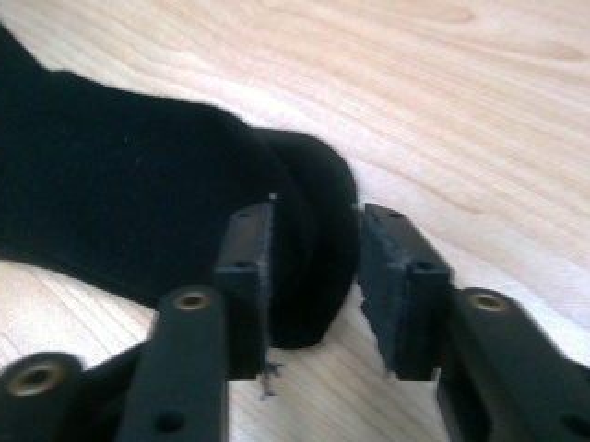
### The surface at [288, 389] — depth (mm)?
~129 millimetres

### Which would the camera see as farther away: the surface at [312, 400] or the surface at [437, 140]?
the surface at [437, 140]

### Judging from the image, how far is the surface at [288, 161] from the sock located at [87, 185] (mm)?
~86 millimetres

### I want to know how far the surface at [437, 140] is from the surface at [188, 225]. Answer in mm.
~106 millimetres

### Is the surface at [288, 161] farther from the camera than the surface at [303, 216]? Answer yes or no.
yes

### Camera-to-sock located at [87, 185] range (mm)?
~165 millimetres

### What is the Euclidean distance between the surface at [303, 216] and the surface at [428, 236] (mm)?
~47 millimetres

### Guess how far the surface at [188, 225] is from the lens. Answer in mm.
~152 millimetres

